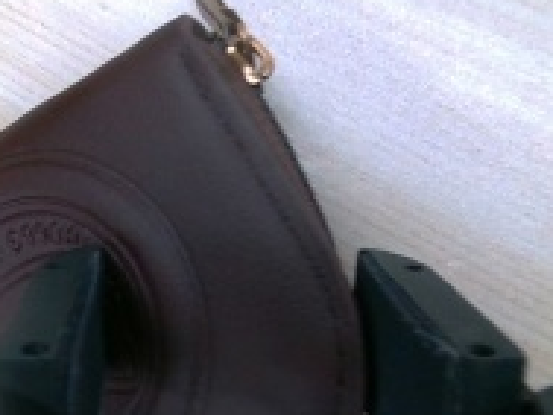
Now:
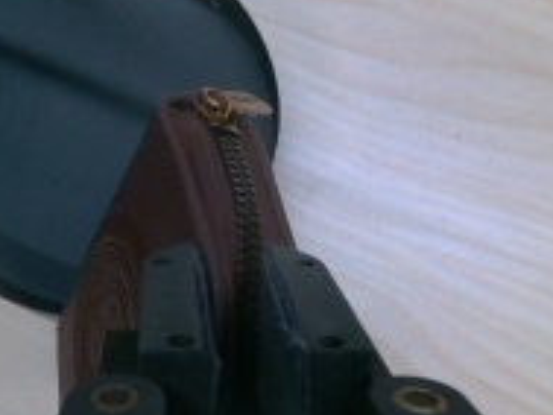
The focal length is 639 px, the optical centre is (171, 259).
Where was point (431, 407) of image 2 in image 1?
on the gripper
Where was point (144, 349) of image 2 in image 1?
on the gripper
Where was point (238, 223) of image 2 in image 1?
moved
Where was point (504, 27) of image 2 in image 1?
out of view
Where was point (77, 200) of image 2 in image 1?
out of view
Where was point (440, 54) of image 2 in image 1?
out of view
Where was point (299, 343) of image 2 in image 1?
on the gripper
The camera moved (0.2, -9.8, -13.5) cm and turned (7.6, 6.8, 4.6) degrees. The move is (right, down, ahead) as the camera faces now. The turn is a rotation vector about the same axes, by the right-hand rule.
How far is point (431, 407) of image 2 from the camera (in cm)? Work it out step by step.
Match in image 1: it moves with the camera, so can't triangulate
Depth by eye ~ 7.1 cm
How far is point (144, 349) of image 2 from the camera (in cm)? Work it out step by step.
Match in image 1: it moves with the camera, so can't triangulate
Depth by eye ~ 7.9 cm
